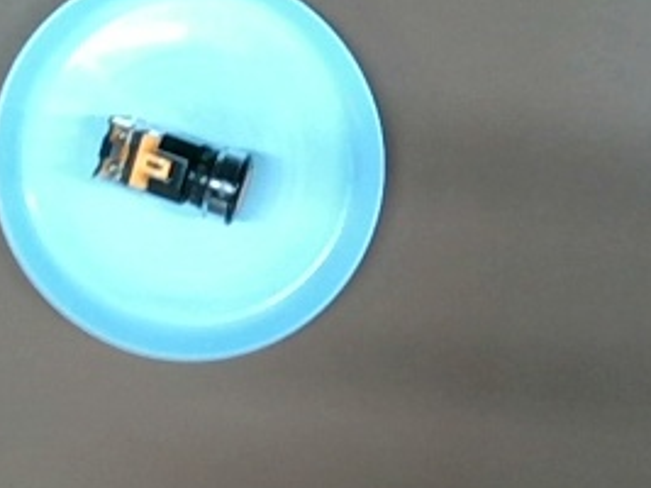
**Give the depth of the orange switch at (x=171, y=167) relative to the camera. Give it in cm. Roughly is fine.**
43

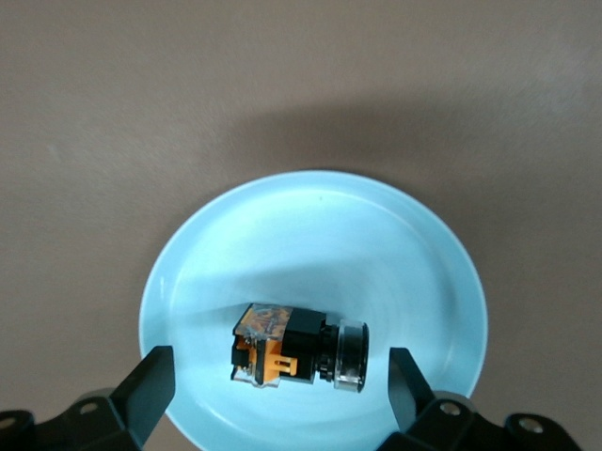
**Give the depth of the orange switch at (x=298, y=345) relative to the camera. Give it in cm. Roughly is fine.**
17

